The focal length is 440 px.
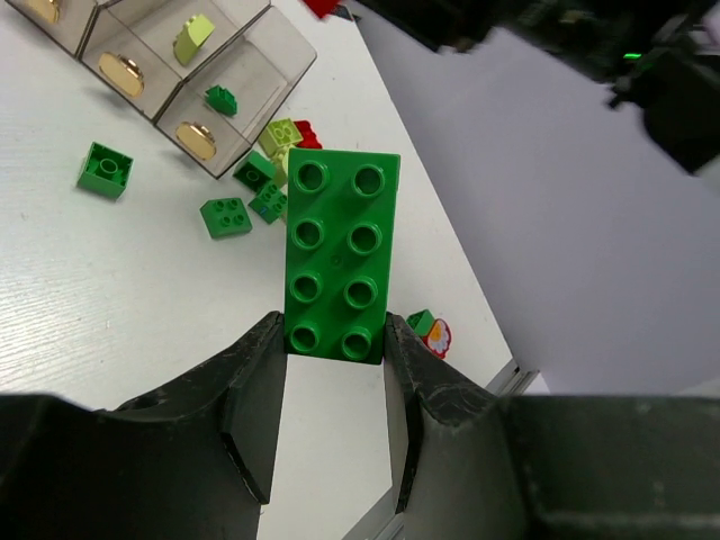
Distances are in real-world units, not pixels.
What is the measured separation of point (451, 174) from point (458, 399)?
0.780m

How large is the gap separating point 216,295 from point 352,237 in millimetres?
306

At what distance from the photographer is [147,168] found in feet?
1.318

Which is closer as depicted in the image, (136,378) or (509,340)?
(136,378)

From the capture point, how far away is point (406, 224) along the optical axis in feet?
2.213

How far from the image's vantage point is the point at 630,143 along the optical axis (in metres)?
0.637

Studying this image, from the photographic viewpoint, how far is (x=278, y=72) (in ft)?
1.920

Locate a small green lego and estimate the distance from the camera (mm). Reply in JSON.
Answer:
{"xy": [221, 99], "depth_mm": 471}

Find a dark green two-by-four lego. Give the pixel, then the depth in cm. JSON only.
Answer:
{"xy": [341, 255], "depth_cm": 13.0}

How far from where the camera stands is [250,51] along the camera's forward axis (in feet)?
1.840

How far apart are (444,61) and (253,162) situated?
1.611 ft

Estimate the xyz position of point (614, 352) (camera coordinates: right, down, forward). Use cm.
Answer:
(42.9, 12.8, 71.3)

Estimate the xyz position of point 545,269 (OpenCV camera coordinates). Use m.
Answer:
(0.329, -0.008, 0.748)

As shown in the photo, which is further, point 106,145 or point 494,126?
point 494,126

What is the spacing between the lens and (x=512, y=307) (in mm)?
796

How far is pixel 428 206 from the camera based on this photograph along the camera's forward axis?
740 mm

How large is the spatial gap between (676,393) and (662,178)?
1.071 ft

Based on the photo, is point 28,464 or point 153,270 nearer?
point 28,464

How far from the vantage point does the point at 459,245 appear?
30.41 inches
